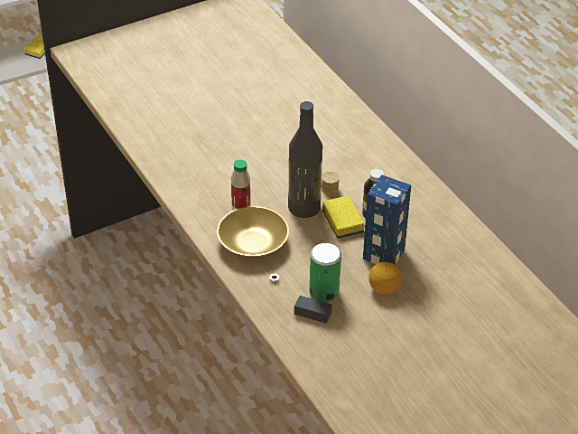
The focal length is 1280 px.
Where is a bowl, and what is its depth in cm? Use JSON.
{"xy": [253, 231], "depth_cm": 294.0}
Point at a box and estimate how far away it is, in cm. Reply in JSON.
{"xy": [386, 221], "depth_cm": 277.1}
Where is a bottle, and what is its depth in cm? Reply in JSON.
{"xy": [240, 185], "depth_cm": 292.9}
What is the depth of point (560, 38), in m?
4.736
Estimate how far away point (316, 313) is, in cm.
273.0
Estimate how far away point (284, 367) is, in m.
2.665
